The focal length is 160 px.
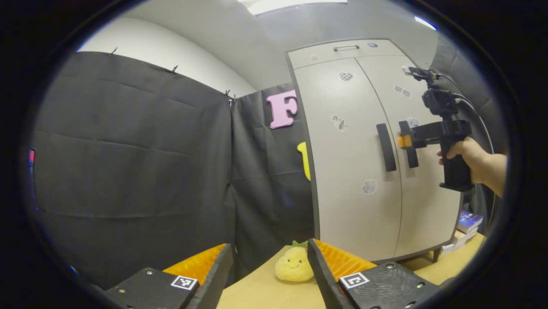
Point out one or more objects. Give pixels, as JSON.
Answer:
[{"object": "wooden counter", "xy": [268, 307]}]

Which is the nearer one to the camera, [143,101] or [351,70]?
[351,70]

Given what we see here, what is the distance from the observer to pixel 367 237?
1.173 ft

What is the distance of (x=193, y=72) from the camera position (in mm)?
1410

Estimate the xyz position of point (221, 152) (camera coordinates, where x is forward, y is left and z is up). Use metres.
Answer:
(1.105, 0.376, 0.016)

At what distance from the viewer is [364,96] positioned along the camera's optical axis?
43.2cm

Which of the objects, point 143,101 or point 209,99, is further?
point 209,99

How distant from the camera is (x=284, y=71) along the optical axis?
8.131ft

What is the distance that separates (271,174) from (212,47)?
218.6 cm

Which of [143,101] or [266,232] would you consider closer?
[143,101]

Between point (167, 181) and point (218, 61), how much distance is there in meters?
2.132

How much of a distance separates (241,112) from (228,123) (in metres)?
0.159

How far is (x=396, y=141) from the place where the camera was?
369mm

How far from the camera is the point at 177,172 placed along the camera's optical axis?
0.764m

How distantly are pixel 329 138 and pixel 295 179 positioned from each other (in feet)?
2.074

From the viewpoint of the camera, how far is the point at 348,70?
468 millimetres

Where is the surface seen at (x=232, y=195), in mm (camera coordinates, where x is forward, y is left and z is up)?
(1077, 292, -330)

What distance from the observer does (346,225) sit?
0.397 meters
